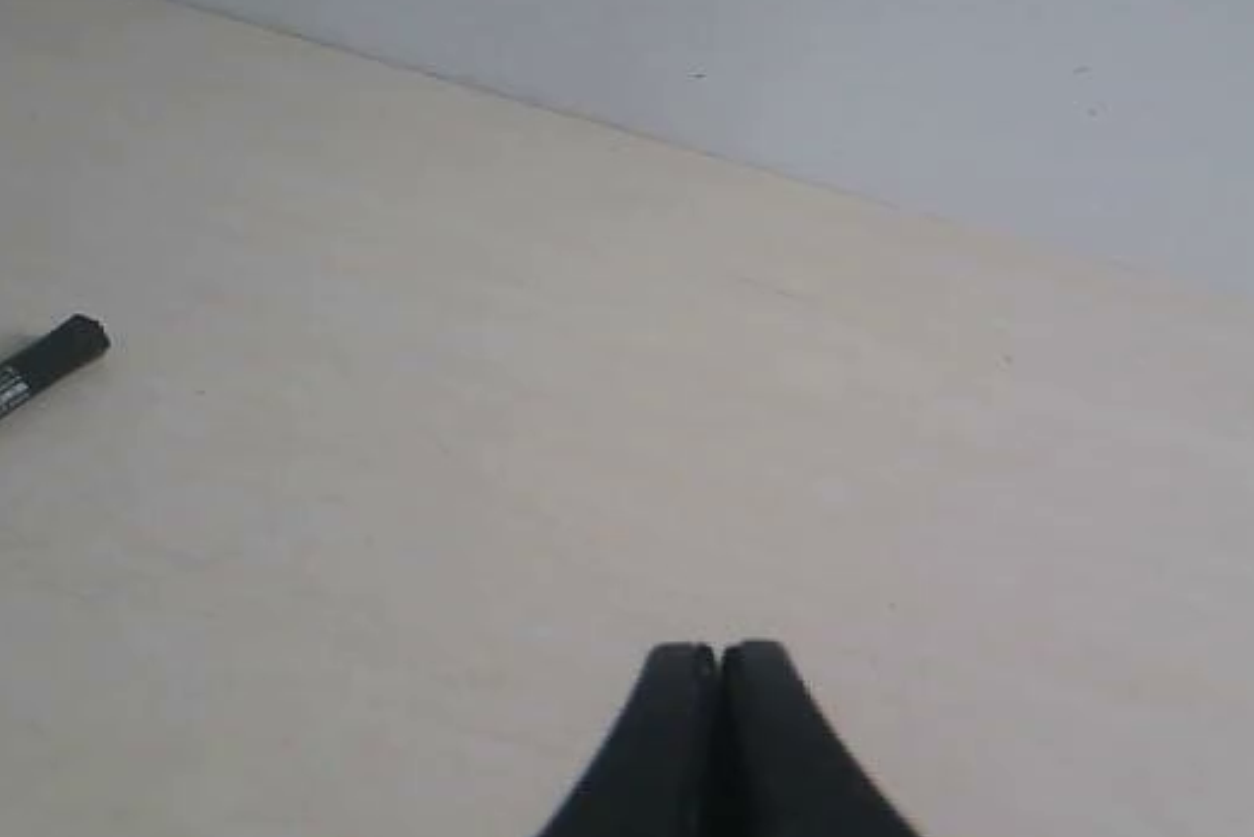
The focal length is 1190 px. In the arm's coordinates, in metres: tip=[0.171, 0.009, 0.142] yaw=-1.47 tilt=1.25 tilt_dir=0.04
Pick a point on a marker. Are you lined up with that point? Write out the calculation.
Marker: at (22, 379)
Going straight down, the gripper lands: below the picture
Gap right in the picture ≈ -0.180 m
Gap up in the picture ≈ 0.223 m
Picture right, in the arm's axes = (cos(yaw), sin(yaw)) = (cos(-1.47), sin(-1.47)) = (0.101, -0.995)
Picture up, in the arm's axes = (-sin(yaw), cos(yaw)) = (0.995, 0.101)
Move = gap right · picture right + gap up · picture up = -0.180 · (0.101, -0.995) + 0.223 · (0.995, 0.101) = (0.204, 0.202) m
Target = tip + move = (0.171, 0.009) + (0.204, 0.202) = (0.375, 0.211) m
Distance to move = √(0.204² + 0.202²) = 0.287 m
Lined up (within 0.02 m)? 0.287 ≥ 0.02, so no
